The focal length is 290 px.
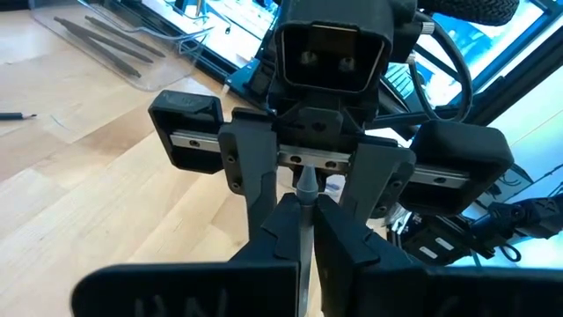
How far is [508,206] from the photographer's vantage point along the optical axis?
60.5 cm

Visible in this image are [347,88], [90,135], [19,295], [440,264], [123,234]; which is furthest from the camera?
[440,264]

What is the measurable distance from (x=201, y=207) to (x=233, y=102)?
0.878 feet

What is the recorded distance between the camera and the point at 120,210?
31.2 cm

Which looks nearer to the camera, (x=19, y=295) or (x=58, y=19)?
(x=19, y=295)

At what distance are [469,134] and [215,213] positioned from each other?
12.06 inches

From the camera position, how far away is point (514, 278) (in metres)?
0.03

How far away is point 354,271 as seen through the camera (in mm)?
59

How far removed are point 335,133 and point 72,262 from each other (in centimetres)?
26.7

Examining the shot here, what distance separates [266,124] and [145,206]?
244 mm

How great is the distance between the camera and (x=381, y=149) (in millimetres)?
137

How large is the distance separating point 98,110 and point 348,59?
0.39 meters

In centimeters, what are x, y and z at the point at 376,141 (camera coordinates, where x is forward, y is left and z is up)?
(14.6, -4.7, 1.0)

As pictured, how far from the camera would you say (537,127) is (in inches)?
101.23

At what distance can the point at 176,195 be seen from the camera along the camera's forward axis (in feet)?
1.19

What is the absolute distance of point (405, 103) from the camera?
88.6 centimetres

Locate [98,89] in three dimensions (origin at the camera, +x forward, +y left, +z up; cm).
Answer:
(41.7, 27.3, 10.6)

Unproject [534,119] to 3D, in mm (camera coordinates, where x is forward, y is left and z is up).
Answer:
(2554, -2269, 382)

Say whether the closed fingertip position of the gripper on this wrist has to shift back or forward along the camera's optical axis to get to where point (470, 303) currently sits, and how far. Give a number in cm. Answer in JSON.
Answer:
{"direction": "back", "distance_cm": 7.4}

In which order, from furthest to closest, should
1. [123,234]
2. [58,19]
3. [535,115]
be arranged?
[535,115] > [58,19] > [123,234]

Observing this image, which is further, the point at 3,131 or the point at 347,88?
the point at 3,131

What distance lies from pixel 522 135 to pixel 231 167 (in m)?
3.38

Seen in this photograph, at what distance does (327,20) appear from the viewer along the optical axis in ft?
0.37

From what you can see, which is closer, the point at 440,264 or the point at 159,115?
the point at 159,115

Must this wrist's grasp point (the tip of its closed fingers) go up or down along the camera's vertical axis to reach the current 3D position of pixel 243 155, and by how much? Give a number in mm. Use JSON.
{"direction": "up", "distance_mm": 22}

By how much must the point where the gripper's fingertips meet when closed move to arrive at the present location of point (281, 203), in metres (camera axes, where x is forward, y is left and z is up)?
(-0.014, 0.011, 0.005)

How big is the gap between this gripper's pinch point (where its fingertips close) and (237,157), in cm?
5.4
